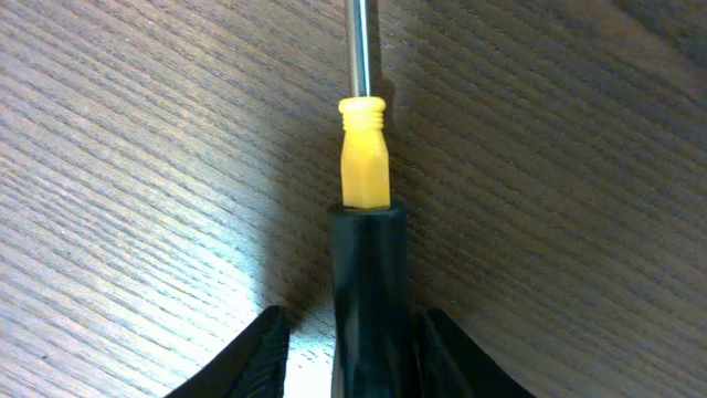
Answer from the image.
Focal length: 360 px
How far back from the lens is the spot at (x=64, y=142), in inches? Approximately 3.7 inches.
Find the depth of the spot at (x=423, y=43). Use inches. Estimated at 3.3 inches.
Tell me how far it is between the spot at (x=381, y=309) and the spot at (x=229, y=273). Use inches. Straight line: 1.8 inches.
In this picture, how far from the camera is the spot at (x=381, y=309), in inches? Its depth is about 3.1 inches.
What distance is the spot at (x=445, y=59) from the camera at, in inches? Depth: 3.3 inches.
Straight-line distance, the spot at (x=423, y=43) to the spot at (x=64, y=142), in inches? 3.8 inches or so.
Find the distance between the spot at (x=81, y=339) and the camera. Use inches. Somewhere near 4.1 inches.
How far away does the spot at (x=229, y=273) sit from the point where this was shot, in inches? I'd say 3.8 inches.
